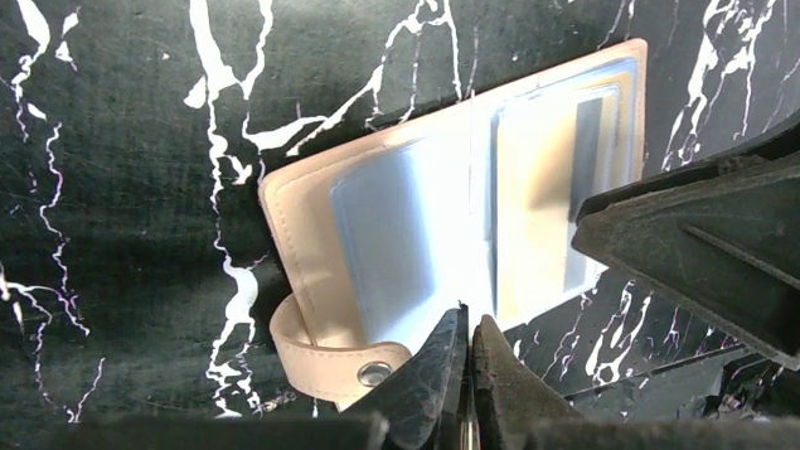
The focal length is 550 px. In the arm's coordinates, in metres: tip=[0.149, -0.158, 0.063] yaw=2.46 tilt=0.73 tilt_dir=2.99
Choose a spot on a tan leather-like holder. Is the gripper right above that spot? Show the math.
Tan leather-like holder: at (325, 349)
Where the gripper would land: (394, 258)
Gap right in the image ≈ -0.032 m
Gap up in the image ≈ -0.013 m
Image right, in the arm's axes = (cos(yaw), sin(yaw)) = (cos(2.46), sin(2.46)) = (-0.777, 0.630)
Image up, in the arm's axes = (-sin(yaw), cos(yaw)) = (-0.630, -0.777)
Move = gap right × image right + gap up × image up = -0.032 × (-0.777, 0.630) + (-0.013) × (-0.630, -0.777) = (0.033, -0.010) m
New position = tip + move = (0.149, -0.158) + (0.033, -0.010) = (0.182, -0.168) m
Distance to move = √(0.033² + (-0.010)²) = 0.034 m
Lined up (within 0.02 m)? 0.034 ≥ 0.02, so no
